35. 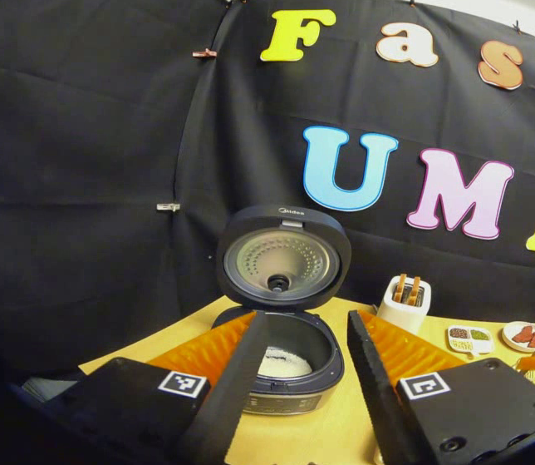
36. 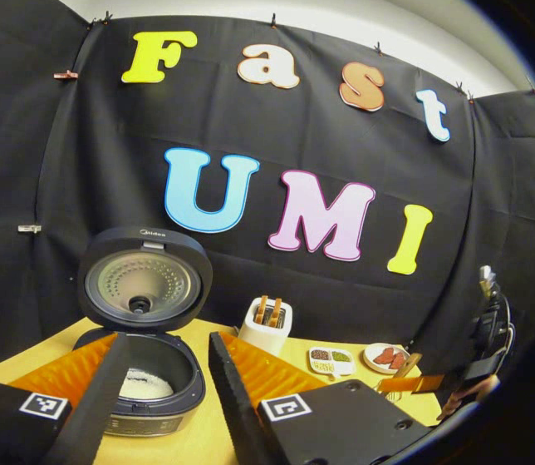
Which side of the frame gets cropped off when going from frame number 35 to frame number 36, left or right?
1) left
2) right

1

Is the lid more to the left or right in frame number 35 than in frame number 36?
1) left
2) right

2

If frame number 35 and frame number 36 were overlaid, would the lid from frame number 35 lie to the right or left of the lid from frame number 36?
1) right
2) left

1

